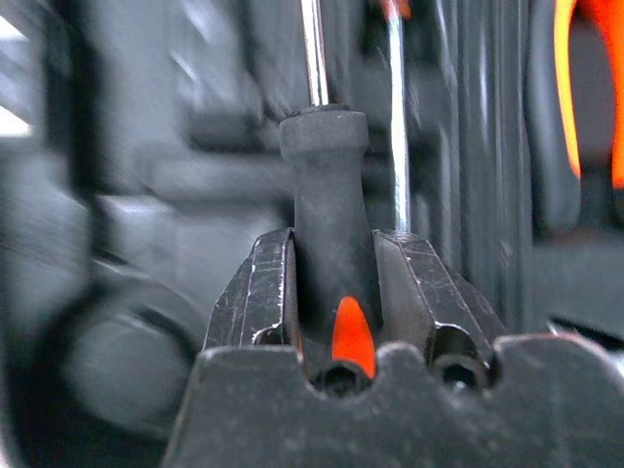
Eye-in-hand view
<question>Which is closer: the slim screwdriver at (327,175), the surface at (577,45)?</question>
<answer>The slim screwdriver at (327,175).</answer>
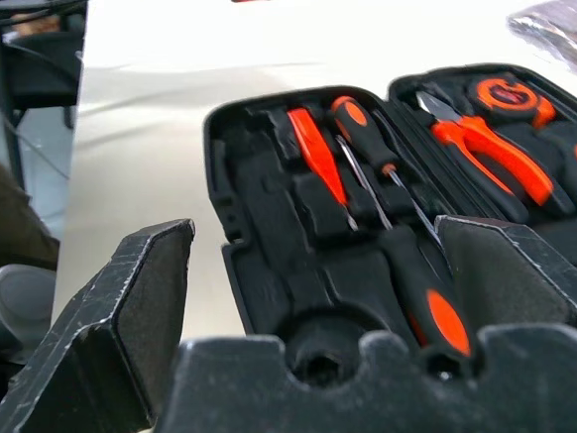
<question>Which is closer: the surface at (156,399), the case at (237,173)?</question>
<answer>The surface at (156,399).</answer>
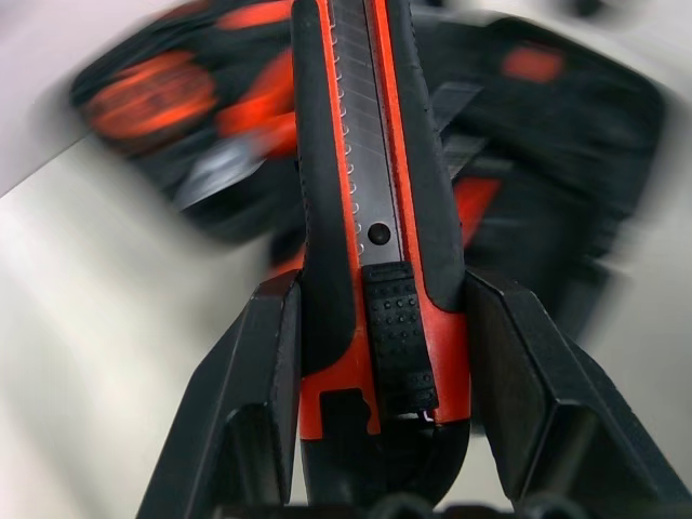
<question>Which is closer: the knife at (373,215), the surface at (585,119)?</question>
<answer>The knife at (373,215).</answer>
